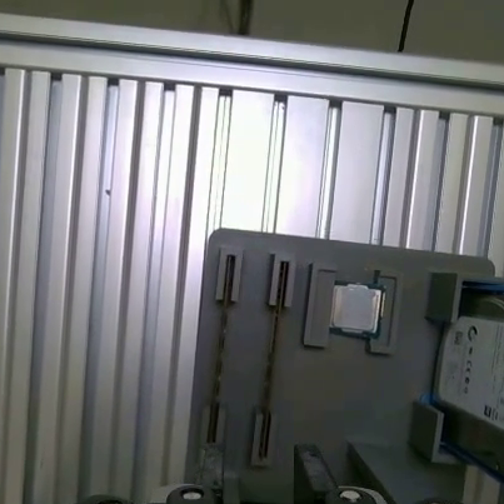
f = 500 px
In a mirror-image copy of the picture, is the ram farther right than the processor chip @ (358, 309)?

yes

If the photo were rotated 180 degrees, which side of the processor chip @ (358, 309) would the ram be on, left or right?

right

